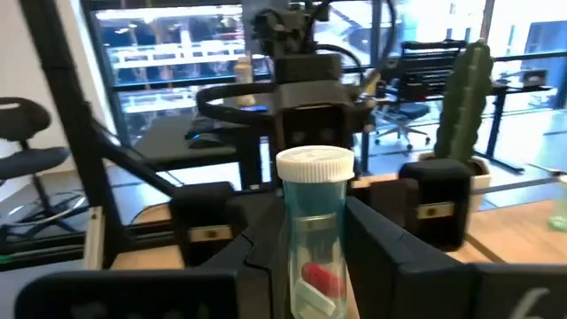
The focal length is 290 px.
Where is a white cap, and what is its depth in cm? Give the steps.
Pixel: (314, 163)
Endpoints: (276, 164), (353, 164)
Span in pixels = 353 − 276 = 77 px
True span ≈ 2.5 cm
Distance = focal length × true span ÷ span in pixels = 290 × 2.5 ÷ 77 = 9.4 cm
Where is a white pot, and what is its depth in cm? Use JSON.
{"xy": [481, 181], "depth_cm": 48.5}
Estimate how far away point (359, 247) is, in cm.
8.1
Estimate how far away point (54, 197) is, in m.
2.424
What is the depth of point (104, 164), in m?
0.501
